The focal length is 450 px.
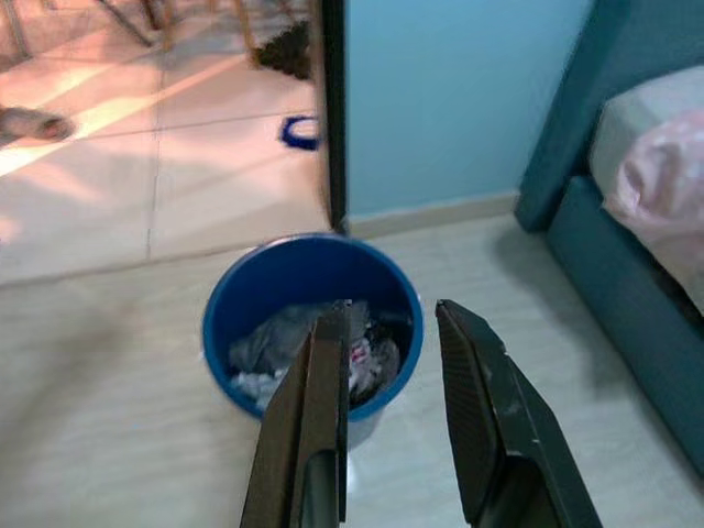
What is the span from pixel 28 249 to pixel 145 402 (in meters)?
0.48

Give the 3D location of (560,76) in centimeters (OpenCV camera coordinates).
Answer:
(37.7, -33.4, 81.6)

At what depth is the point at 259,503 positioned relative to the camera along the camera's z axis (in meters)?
0.06

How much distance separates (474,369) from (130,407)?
2.888ft

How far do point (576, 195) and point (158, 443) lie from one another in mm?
890

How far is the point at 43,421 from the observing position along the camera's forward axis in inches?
31.81

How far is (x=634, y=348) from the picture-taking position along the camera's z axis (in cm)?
81.4

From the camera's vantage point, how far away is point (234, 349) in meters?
0.64

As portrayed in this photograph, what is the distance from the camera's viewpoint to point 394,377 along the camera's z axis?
610 millimetres

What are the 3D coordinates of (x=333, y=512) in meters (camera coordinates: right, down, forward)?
(-0.003, 0.038, 0.069)

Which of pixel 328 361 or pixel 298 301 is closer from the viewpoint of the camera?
pixel 328 361

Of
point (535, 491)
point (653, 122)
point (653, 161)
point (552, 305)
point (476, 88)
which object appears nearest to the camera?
point (535, 491)

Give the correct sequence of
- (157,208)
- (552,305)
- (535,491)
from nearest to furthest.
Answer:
(535,491) → (552,305) → (157,208)

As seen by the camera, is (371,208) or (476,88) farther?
(371,208)

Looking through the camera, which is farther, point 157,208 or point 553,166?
point 157,208

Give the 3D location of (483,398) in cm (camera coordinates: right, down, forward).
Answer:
(2.2, 2.3, 7.6)

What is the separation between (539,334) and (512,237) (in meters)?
0.25

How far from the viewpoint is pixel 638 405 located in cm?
81.8

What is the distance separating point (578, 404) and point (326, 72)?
728mm

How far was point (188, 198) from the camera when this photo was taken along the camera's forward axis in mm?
1105

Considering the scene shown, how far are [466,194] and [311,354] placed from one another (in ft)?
3.21

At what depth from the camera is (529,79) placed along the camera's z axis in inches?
31.64

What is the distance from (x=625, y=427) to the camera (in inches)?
31.37
